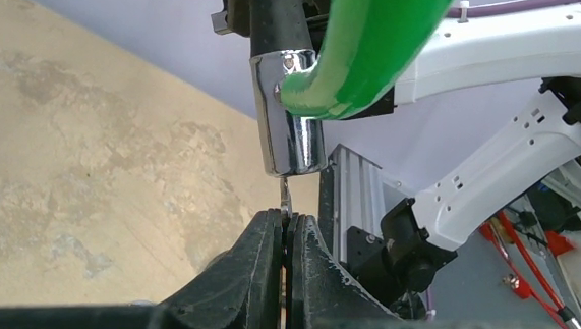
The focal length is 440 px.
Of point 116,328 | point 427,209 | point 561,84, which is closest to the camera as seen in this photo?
point 116,328

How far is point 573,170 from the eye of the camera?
1339 millimetres

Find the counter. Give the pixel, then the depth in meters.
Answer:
(25, 158), 0.470 meters

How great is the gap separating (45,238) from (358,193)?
0.477 m

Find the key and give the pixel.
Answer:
[284,199]

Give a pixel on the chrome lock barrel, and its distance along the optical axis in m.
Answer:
(290, 127), 0.130 m

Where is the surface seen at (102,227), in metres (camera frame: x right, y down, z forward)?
(-0.194, 0.065, 0.463)

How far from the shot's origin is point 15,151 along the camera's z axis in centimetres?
46.8

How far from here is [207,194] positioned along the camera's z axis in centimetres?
57.1

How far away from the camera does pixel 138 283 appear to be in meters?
0.443

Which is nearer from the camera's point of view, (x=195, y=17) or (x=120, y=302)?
(x=120, y=302)

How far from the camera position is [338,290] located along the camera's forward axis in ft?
0.268

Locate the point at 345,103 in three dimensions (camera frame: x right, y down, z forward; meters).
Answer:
(0.010, -0.011, 0.077)

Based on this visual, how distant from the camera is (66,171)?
1.588ft

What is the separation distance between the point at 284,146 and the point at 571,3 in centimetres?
31.6

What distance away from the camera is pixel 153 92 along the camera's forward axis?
0.650 m

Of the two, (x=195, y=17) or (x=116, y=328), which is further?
(x=195, y=17)

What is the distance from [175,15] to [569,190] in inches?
51.62

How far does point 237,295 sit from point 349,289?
0.067ft

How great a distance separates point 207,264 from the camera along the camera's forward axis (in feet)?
1.646
